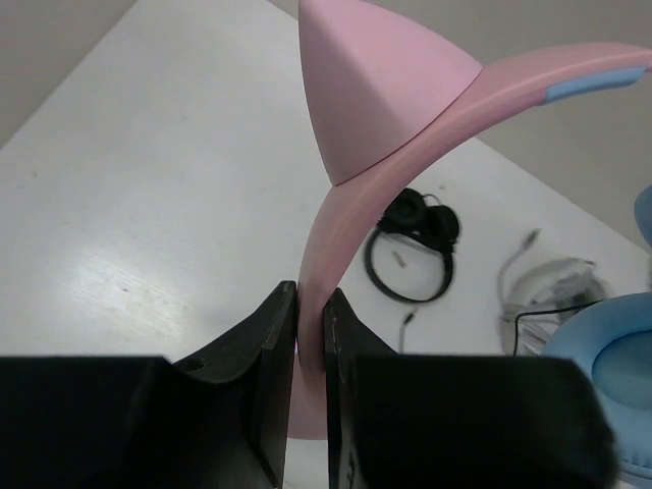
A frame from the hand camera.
Operator: What's the distance from my viewpoint to the point at [301, 147]? (in cm) Number only.
Robot: 63.1
Operator: Which object, the point at [150, 275] or the point at [367, 174], has more distance to the camera?
Robot: point at [150, 275]
Operator: Tell me the distance from the viewpoint to the point at [383, 414]. (in cm) Number only.
Robot: 3.2
Operator: Quick one: how much further out is the point at [425, 213] than the point at [206, 285]? (in cm) Number only.
Robot: 8.6
Operator: Find the distance between the point at [301, 147] and the point at [206, 285]. (in cm) Number only.
Robot: 26.1
Operator: How far away from the viewer does the point at [223, 234] sit? (in cm) Number only.
Robot: 55.4
